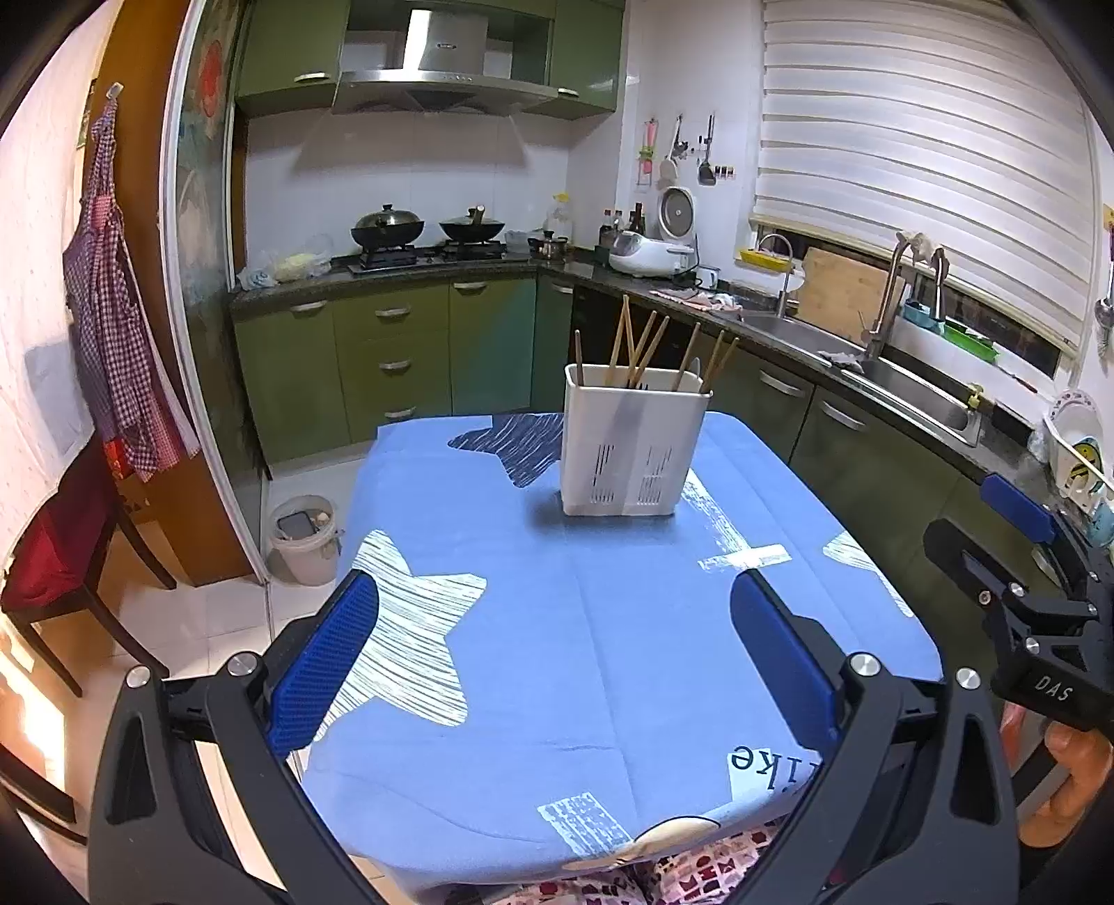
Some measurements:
### Is the width of the white utensil holder seen at (x=628, y=444) smaller than 30cm? Return JSON.
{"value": true}

### Against the blue cloth seen at (x=597, y=705), is the small bin seen at (x=311, y=560) nearer to or farther from the camera? Reply closer or farther. Return JSON.
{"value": "farther"}

### The small bin seen at (x=311, y=560) is the destination. Which way should the blue cloth seen at (x=597, y=705) be pushed: left or right? Return JSON.
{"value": "left"}

### Picture-wise, does getting the white utensil holder seen at (x=628, y=444) to the blue cloth seen at (x=597, y=705) require moving it down or up? Return JSON.
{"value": "down"}

### To get to the small bin seen at (x=311, y=560) in this view, which way must the white utensil holder seen at (x=628, y=444) slide, left or right? Return JSON.
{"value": "left"}

### Is the white utensil holder seen at (x=628, y=444) at a larger or smaller distance from the camera than the small bin seen at (x=311, y=560)? Say farther or closer. Return JSON.
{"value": "closer"}

